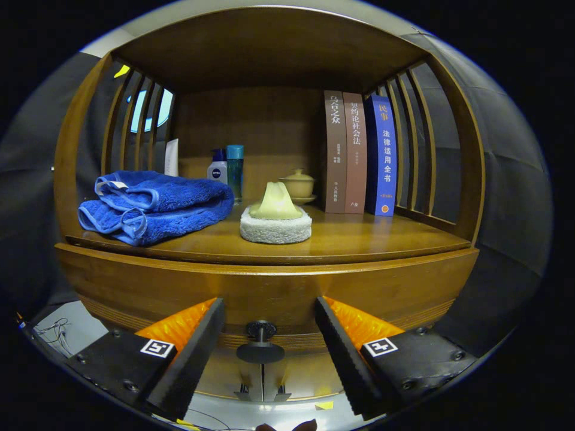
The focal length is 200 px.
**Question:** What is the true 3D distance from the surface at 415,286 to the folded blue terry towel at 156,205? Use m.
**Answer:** about 0.261 m

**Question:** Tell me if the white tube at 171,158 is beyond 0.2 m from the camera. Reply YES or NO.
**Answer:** YES

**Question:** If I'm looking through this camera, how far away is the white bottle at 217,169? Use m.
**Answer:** about 0.401 m

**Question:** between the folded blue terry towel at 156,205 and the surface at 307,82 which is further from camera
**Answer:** the surface at 307,82

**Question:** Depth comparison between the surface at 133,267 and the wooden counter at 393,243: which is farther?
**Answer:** the wooden counter at 393,243

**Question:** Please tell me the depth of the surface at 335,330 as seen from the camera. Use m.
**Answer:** about 0.089 m

